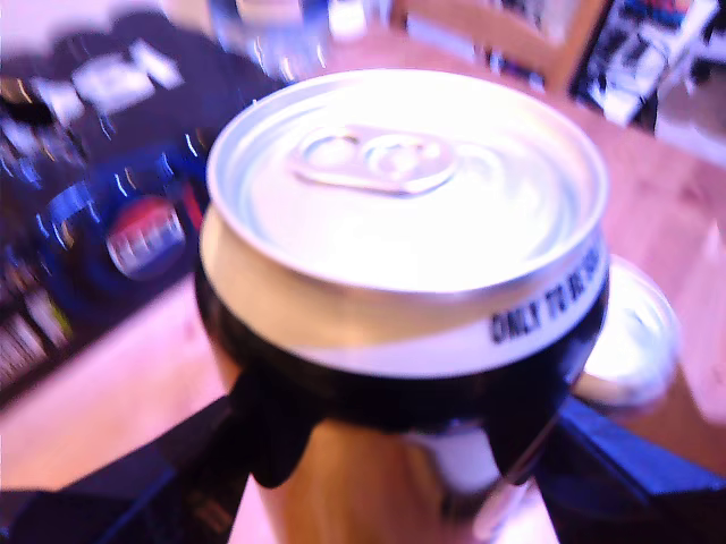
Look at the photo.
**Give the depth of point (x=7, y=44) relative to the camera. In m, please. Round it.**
0.49 metres.

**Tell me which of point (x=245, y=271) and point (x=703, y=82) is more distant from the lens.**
Point (x=703, y=82).

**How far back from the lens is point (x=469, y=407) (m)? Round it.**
0.06 metres.

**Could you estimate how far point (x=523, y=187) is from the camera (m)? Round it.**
0.07 metres.

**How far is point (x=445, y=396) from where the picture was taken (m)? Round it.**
0.06 metres.

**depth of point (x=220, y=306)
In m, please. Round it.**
0.07 metres.

